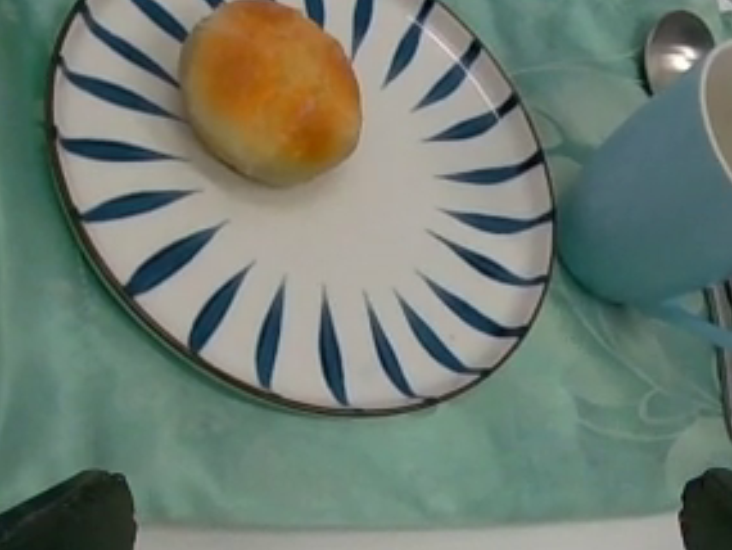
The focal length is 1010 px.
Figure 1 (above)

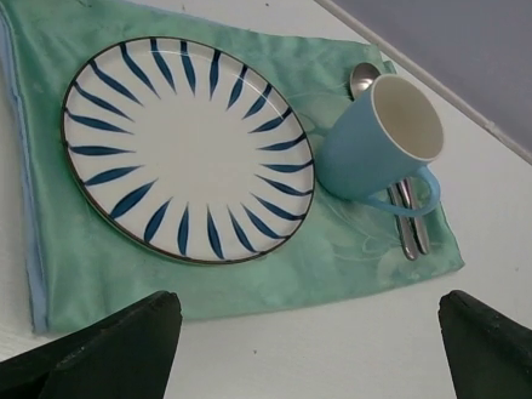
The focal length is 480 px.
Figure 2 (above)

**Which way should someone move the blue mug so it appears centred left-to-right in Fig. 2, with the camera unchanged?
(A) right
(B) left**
B

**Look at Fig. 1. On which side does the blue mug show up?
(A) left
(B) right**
B

